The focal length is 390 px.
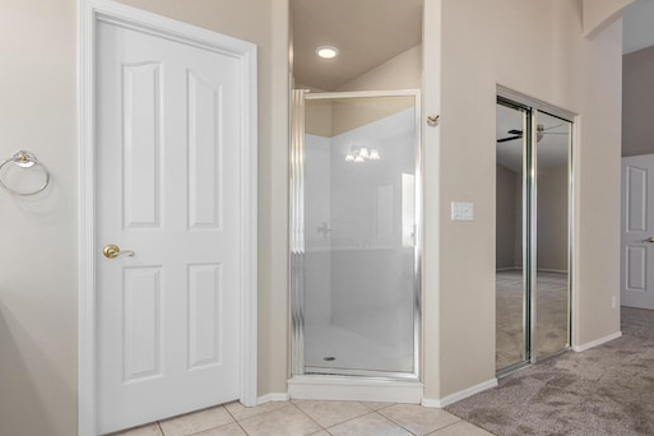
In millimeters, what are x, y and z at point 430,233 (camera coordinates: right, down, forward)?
(635, 100, 2364)

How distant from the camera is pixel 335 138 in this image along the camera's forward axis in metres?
2.64

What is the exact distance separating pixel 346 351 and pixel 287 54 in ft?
6.40

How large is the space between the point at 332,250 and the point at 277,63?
48.5 inches

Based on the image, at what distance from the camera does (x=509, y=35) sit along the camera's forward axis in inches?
109

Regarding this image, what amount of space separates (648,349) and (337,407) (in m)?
2.93

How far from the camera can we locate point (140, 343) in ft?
6.84

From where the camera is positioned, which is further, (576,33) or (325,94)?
(576,33)

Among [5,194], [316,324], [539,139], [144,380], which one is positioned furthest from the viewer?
[539,139]

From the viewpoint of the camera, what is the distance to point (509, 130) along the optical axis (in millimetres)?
2951

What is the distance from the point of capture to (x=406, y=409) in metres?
2.25

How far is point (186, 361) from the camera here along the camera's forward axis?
221 cm

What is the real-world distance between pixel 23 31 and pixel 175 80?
25.2 inches

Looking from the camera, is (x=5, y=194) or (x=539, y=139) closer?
(x=5, y=194)

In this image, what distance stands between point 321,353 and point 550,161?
2430 millimetres

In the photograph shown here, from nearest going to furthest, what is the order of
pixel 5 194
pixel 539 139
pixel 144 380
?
1. pixel 5 194
2. pixel 144 380
3. pixel 539 139

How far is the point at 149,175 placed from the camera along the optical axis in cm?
213

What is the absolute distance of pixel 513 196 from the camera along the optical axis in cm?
296

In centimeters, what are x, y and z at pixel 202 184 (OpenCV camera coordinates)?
(-70, -19, 227)

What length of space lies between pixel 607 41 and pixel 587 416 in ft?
10.8

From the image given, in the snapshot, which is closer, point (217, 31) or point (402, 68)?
point (217, 31)

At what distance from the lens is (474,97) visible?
2531mm

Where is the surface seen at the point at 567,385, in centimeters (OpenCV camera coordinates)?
(164, 114, 253)
